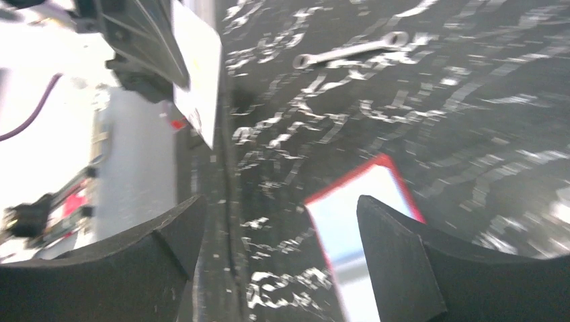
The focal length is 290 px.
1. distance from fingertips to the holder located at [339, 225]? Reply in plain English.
It's 6.2 in.
